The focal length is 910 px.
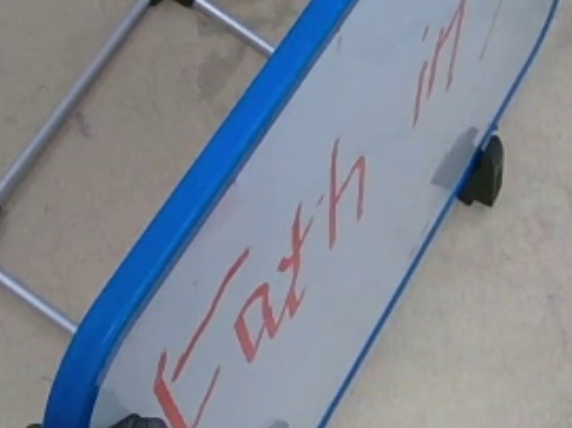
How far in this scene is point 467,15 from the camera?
0.800 ft

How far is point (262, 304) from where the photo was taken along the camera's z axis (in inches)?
7.03

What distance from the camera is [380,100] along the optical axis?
0.644 ft

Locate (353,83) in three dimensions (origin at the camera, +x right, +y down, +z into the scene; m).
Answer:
(0.011, -0.023, 0.170)

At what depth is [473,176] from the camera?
0.39 meters

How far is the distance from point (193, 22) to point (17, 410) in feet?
0.58

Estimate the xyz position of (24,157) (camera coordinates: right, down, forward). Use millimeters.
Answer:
(-99, -22, 336)

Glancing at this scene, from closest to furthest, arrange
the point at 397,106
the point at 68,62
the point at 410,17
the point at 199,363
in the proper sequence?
the point at 199,363 → the point at 410,17 → the point at 397,106 → the point at 68,62

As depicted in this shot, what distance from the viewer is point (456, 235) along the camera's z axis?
0.40 metres

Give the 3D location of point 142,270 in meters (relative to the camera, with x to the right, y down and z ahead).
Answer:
(-0.020, 0.008, 0.122)

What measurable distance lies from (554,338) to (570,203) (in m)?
0.07

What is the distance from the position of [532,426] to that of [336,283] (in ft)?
0.61

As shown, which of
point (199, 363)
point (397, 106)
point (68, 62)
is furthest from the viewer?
point (68, 62)

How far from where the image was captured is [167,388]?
0.15 meters

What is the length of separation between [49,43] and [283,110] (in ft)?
0.79

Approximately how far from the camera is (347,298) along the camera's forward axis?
9.92 inches

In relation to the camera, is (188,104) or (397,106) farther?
(188,104)

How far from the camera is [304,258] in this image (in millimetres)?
191

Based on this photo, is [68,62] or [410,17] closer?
[410,17]

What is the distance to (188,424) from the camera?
165 mm

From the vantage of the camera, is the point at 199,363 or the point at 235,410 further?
the point at 235,410

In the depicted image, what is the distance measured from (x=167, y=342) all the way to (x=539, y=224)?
1.009 feet

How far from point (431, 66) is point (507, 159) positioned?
208mm
